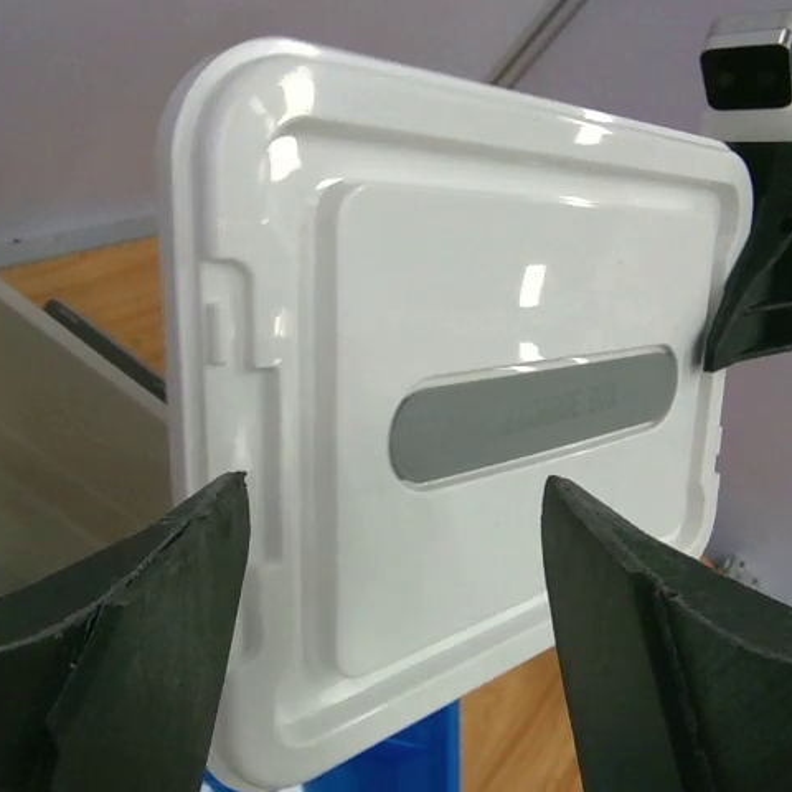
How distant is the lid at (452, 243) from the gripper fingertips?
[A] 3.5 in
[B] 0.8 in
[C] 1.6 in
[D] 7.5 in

[A]

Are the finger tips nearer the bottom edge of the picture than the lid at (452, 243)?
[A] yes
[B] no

[A]

